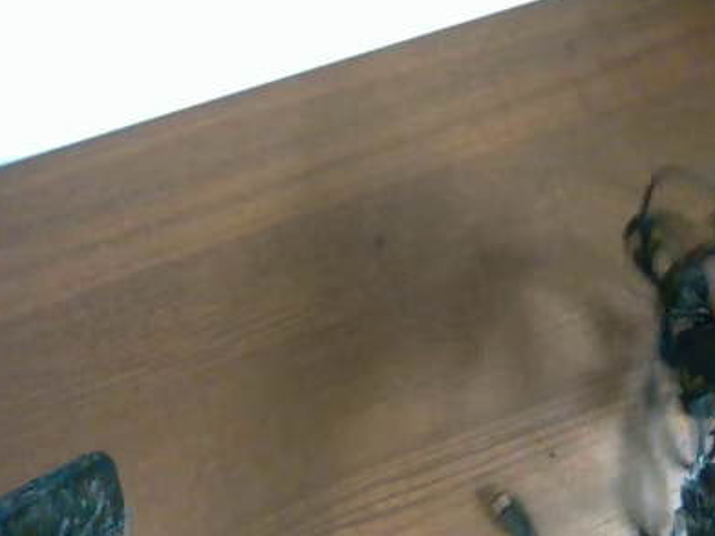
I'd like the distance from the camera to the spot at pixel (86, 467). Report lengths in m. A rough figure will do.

It's 0.09 m away.

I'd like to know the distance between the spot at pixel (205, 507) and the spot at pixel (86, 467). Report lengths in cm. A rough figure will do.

Roughly 42 cm in a straight line.

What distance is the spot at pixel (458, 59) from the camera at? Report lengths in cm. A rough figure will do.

61 cm.

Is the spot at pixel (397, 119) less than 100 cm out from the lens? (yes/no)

yes

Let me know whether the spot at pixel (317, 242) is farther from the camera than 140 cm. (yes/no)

no

